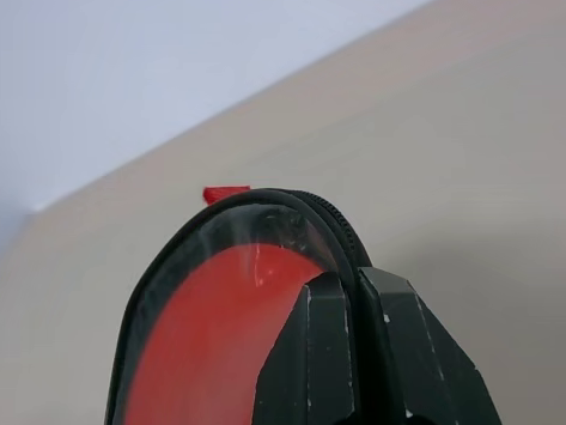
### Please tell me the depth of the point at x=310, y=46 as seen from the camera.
Looks like 58.5 cm.

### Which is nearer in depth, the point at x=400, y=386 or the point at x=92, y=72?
The point at x=400, y=386 is closer to the camera.

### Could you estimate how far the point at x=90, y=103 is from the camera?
Looks like 72.1 cm.

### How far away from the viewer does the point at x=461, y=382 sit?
I'd say 6.3 cm.

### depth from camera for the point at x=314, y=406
Around 6.0 cm.

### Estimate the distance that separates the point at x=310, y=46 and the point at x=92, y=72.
Just about 31.8 cm.

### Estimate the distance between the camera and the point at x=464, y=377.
Depth: 6.4 cm.

